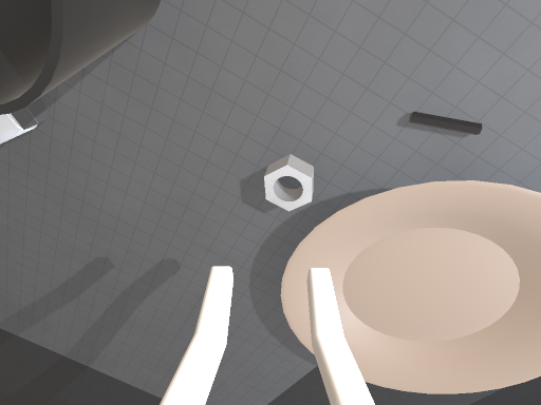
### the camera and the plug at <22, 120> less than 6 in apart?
No.

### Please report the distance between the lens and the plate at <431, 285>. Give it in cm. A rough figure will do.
21 cm.

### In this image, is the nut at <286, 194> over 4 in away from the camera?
Yes.

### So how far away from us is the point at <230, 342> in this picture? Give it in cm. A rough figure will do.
30 cm.

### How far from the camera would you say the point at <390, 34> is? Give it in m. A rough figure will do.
0.15 m.

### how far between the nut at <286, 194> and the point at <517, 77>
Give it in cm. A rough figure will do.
12 cm.

